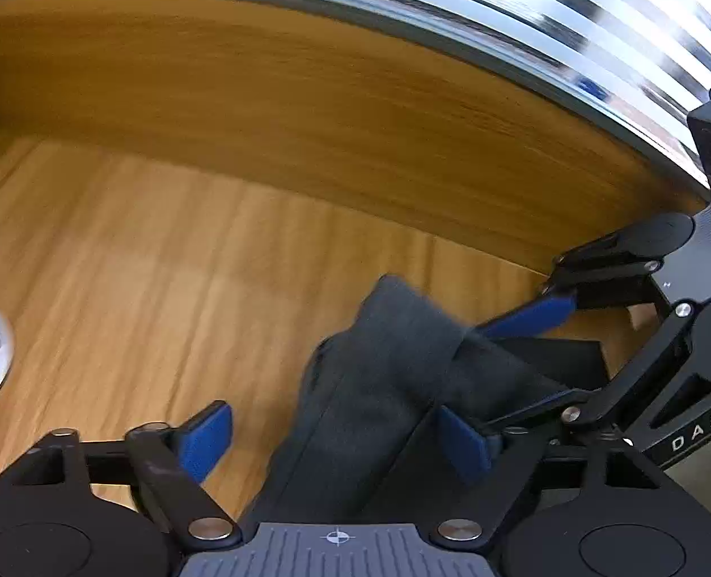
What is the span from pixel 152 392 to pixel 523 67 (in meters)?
0.24

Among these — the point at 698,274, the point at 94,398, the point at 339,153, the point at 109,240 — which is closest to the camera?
the point at 698,274

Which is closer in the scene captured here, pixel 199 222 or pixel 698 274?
pixel 698 274

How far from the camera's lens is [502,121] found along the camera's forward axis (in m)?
0.21

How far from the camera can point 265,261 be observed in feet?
0.77

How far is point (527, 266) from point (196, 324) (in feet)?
0.73

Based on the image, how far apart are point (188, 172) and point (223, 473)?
0.18 m

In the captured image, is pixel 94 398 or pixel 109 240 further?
pixel 109 240

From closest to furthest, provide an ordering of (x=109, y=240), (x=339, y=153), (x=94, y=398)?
1. (x=94, y=398)
2. (x=109, y=240)
3. (x=339, y=153)

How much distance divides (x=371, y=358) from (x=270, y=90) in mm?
160

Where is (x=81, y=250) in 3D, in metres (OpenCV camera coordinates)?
(-0.153, -0.022, 0.206)

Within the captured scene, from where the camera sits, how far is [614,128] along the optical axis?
0.20 meters

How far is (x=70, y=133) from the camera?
244 millimetres

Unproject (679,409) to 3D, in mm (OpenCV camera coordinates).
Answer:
(105, 38, 105)

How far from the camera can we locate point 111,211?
223mm

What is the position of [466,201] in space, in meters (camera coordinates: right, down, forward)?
(0.069, -0.054, 0.260)

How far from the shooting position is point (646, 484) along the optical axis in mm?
67

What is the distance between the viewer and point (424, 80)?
20.4 cm

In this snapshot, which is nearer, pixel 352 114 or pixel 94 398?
pixel 94 398

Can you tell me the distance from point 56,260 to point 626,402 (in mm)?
274

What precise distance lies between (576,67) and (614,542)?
21.8 cm

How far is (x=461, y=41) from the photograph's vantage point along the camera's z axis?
0.18m

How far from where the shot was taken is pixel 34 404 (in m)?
0.16
